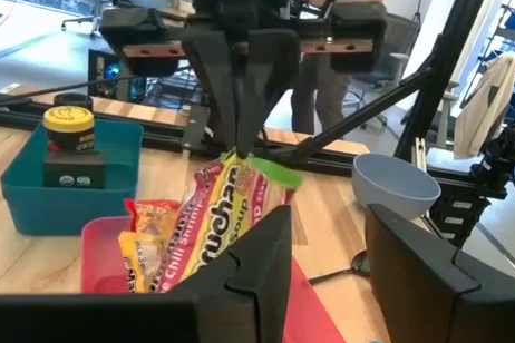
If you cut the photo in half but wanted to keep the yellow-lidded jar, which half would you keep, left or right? Left
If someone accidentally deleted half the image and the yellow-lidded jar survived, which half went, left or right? Right
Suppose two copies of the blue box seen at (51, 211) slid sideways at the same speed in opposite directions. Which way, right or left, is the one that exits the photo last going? Right
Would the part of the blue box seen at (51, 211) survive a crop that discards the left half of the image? No
